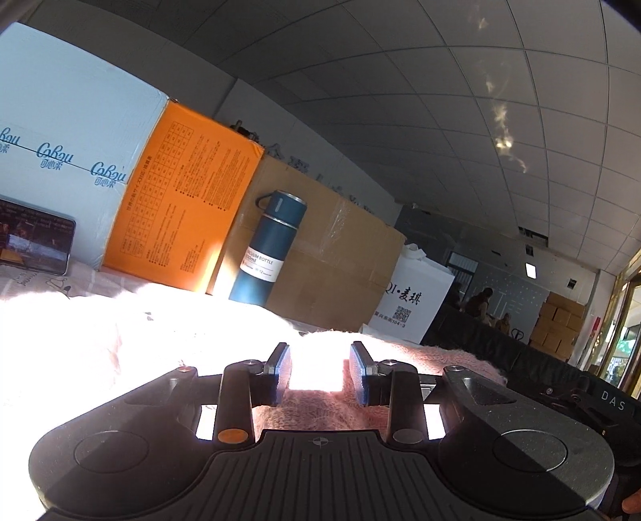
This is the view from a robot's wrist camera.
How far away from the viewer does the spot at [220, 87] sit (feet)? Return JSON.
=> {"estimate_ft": 10.8}
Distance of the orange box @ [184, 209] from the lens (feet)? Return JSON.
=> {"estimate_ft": 1.4}
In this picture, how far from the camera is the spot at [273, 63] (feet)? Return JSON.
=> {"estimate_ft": 9.0}
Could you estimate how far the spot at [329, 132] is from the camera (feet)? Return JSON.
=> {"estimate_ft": 14.1}
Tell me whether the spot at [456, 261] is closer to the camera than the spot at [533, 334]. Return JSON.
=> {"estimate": false}
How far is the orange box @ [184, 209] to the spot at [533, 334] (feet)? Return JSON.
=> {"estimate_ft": 13.6}
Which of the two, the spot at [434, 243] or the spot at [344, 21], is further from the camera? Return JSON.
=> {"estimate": "spot at [434, 243]"}
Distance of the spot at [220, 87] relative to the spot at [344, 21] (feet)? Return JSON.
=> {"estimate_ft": 7.4}
